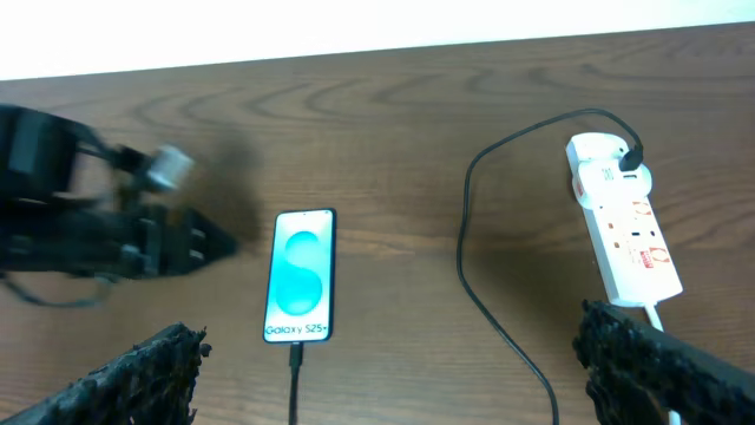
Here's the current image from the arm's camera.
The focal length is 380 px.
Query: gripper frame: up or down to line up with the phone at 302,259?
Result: Down.
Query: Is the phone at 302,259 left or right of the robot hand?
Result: Left.
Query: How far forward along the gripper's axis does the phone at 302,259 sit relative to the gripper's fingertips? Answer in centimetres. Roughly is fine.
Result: Roughly 31 cm.
